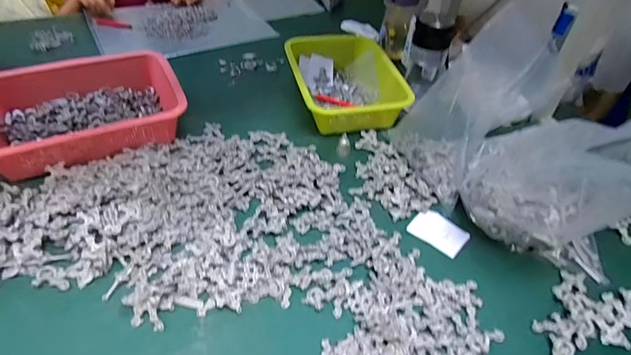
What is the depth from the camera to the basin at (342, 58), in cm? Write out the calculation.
Edge pixels: (298, 88), (411, 88)
True size parallel to the image plane ≈ 21.9 cm
Apparent size = 411 - 298 = 113 px
Focal length ≈ 400 px
Distance from the camera = focal length · true size / apparent size = 400 · 21.9 / 113 = 77.5 cm
